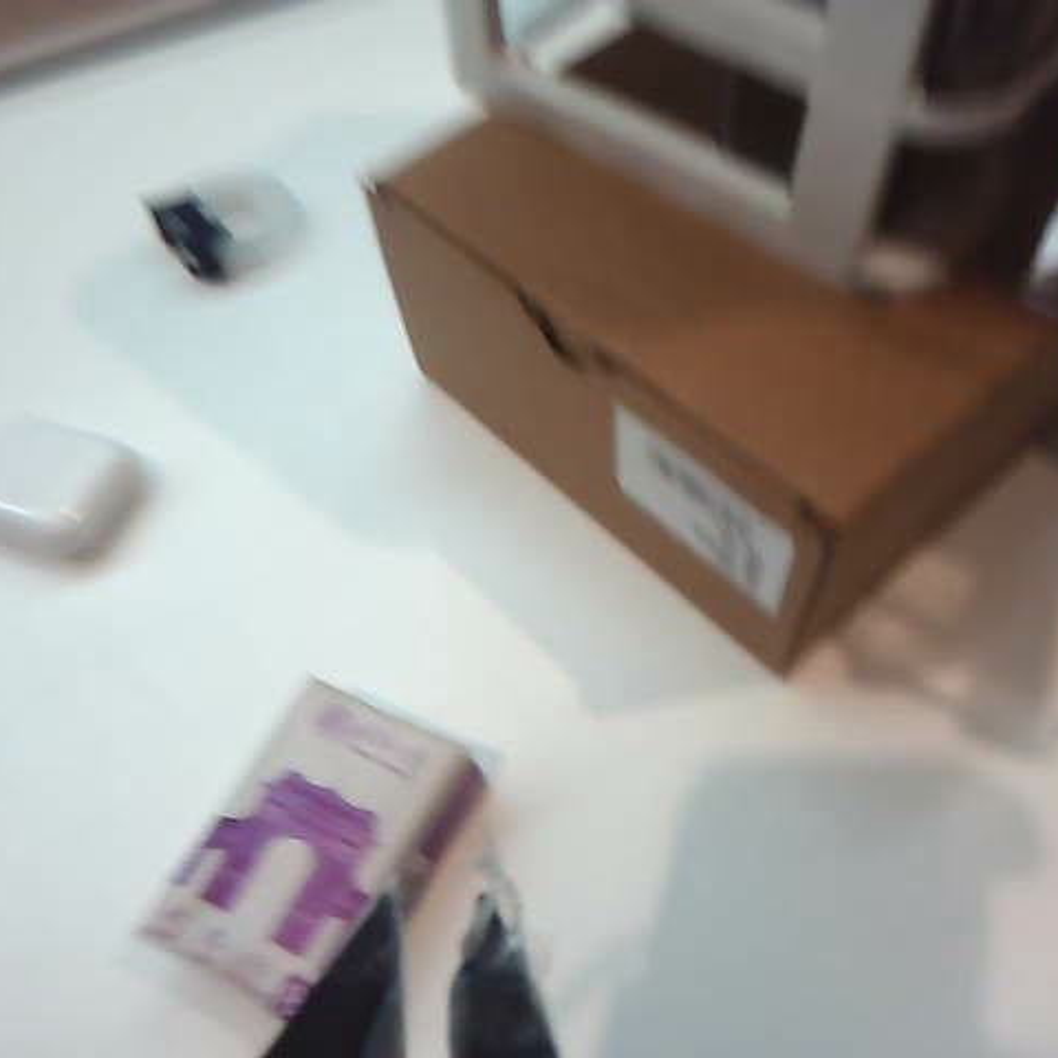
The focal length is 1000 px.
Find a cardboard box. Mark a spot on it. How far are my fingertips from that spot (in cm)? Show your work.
Where the fingertips would meet: at (438, 932), depth ~ 9.5 cm
Cardboard box: at (697, 400), depth ~ 23.6 cm
Forward = object depth - fingertip depth = 23.6 - 9.5 = 14.1 cm
Right of the fingertips ~ 4.7 cm
Down from the fingertips ~ -6.9 cm
Total distance = sqrt(forward**2 + right**2 + down**2) = sqrt(14.1**2 + 4.7**2 + (-6.9)**2) = 16.4 cm
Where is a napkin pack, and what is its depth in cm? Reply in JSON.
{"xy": [309, 840], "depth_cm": 24.7}
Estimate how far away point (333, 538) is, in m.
0.329
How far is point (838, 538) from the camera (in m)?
0.223
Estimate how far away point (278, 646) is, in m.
0.310
